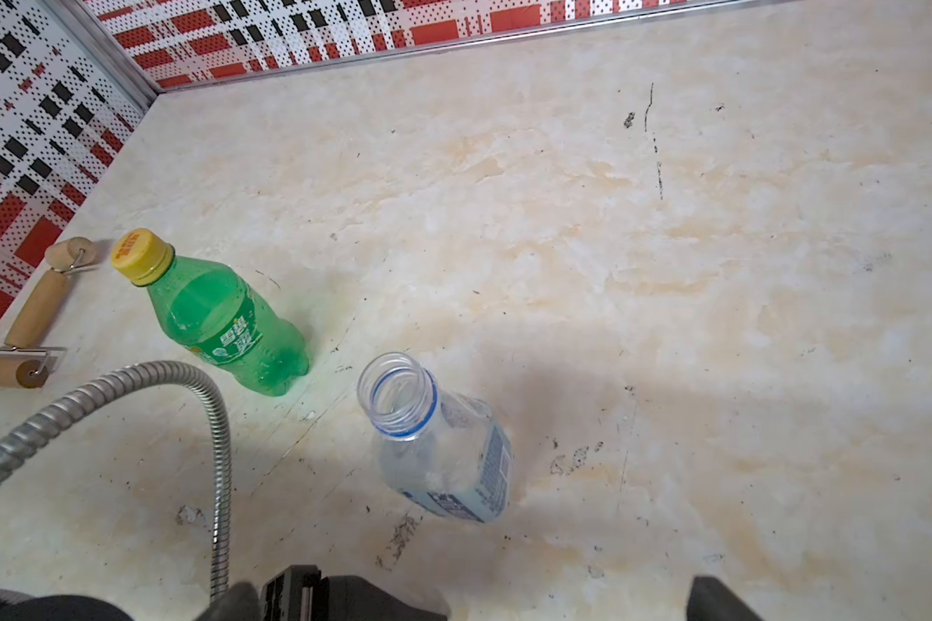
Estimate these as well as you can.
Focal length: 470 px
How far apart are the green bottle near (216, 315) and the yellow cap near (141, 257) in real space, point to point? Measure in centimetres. 5.6 centimetres
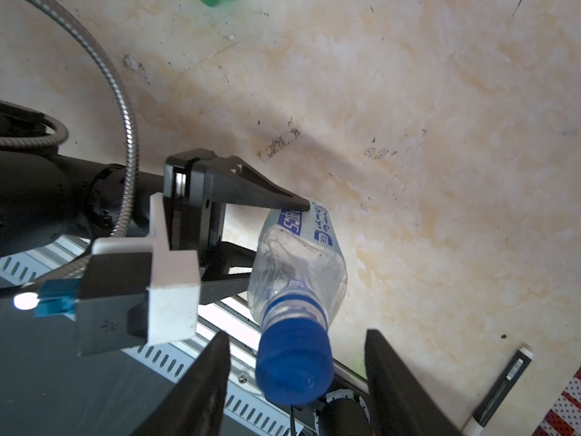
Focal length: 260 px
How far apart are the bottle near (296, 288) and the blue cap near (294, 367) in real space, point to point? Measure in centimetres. 3.7 centimetres
